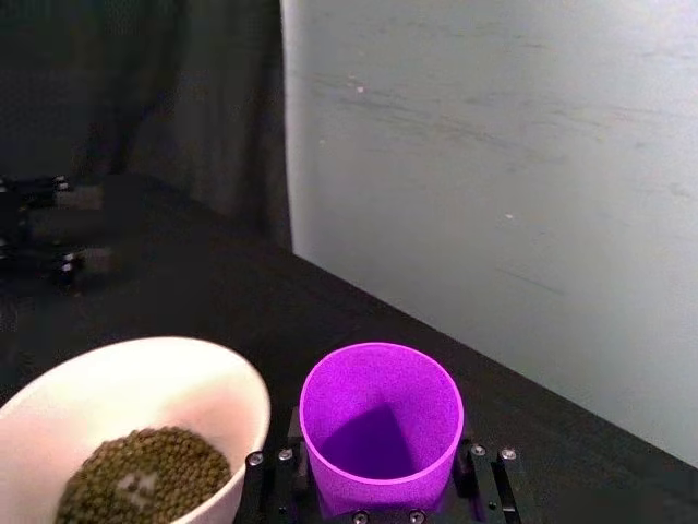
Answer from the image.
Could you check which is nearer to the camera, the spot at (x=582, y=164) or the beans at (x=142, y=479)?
the beans at (x=142, y=479)
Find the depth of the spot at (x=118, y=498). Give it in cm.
around 24.3cm
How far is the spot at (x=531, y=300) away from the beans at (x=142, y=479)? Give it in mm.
around 588mm
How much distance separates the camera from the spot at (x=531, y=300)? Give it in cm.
around 67.0cm
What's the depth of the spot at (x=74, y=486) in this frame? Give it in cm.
around 24.0cm
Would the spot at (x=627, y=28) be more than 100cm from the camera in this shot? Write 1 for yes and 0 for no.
0
